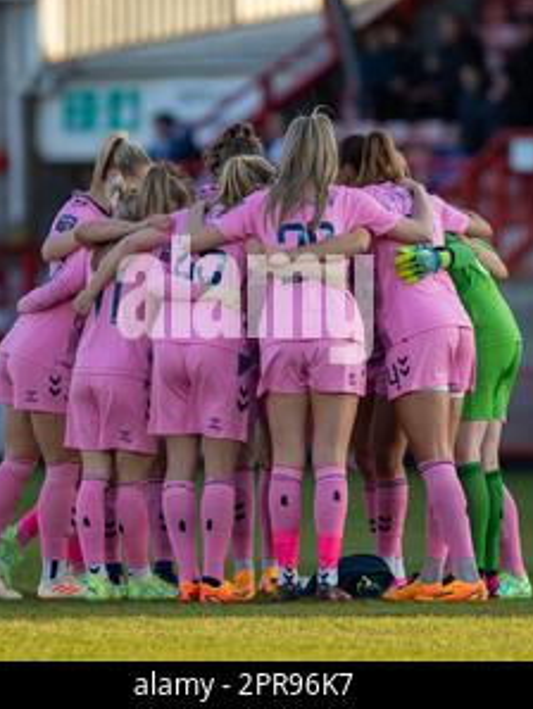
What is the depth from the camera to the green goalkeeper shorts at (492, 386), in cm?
1386.7
